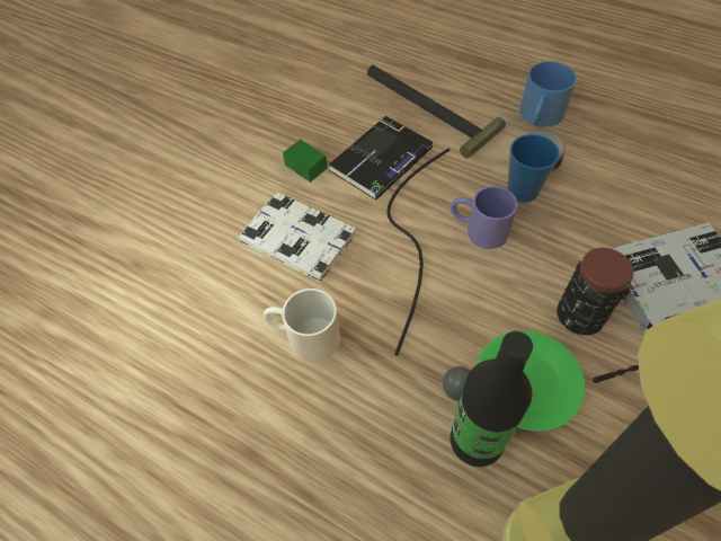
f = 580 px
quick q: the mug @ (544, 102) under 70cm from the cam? No
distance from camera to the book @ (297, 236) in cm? About 101.3cm
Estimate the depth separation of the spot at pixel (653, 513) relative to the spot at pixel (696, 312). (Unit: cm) About 12.6cm
